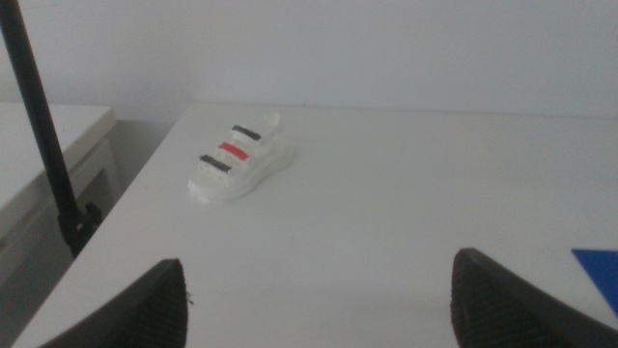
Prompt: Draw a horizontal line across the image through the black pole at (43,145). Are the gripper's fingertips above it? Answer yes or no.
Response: No.

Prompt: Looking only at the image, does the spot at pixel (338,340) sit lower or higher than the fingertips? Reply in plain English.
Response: In the image, the spot at pixel (338,340) appears lower than the fingertips.

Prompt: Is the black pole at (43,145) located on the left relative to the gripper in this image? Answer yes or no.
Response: Yes

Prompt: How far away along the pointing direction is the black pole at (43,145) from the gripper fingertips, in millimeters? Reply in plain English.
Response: The forward offset of the black pole at (43,145) from the gripper's fingertips along the tool axis is 316 millimeters.

